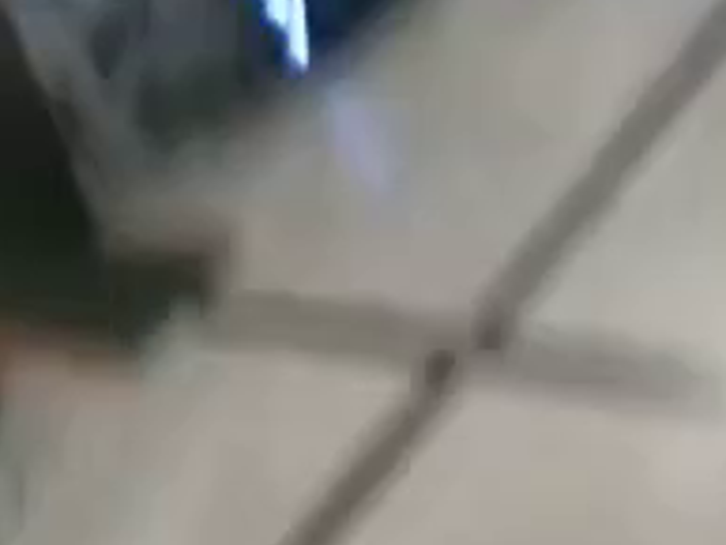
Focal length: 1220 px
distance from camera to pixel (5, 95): 3.202 meters
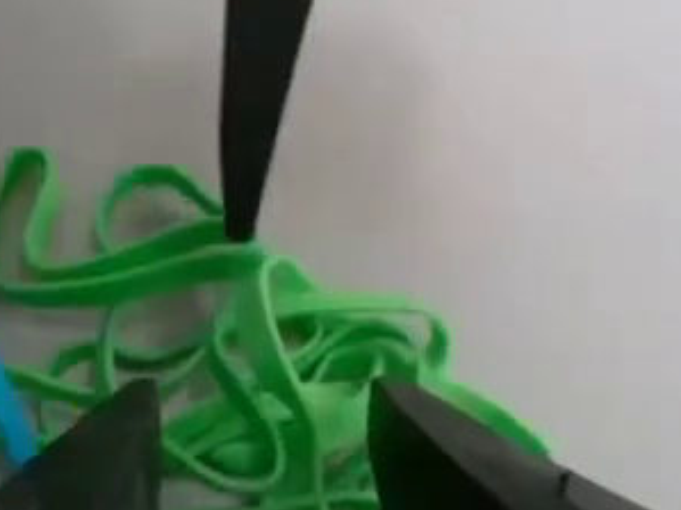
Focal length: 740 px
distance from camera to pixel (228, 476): 0.122 meters
